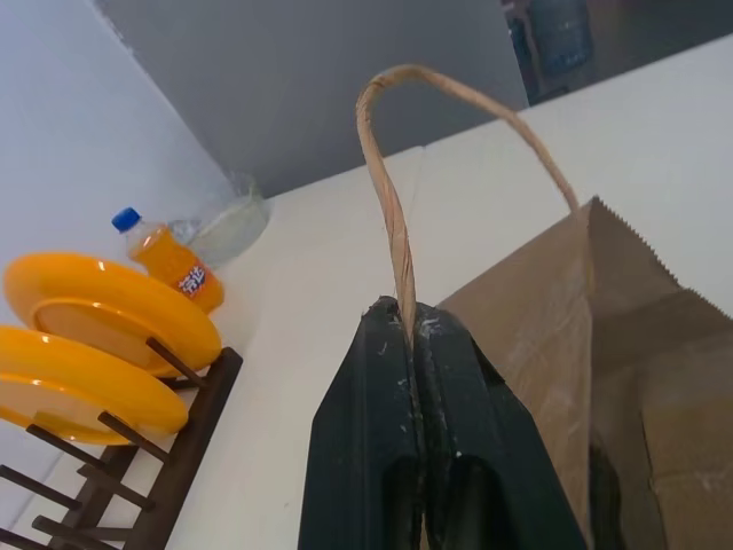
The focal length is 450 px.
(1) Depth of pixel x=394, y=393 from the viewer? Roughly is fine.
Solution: The depth is 0.07 m.
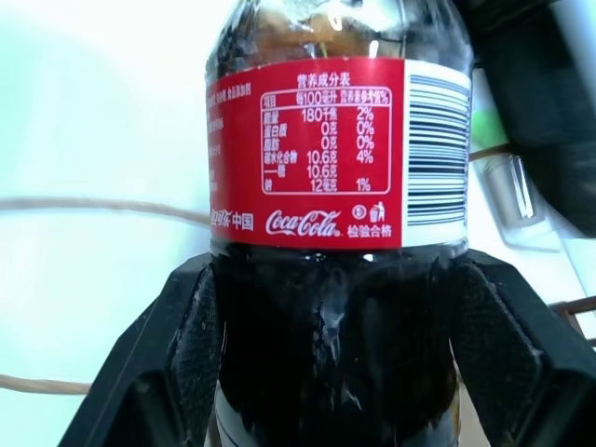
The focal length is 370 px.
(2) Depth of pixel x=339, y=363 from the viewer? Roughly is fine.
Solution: The depth is 0.07 m.
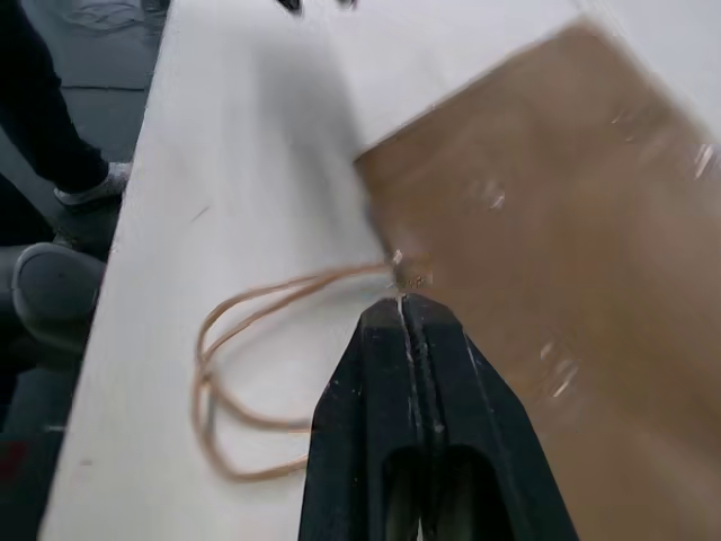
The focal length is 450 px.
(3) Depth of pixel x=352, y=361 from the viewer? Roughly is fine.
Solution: The depth is 0.07 m.
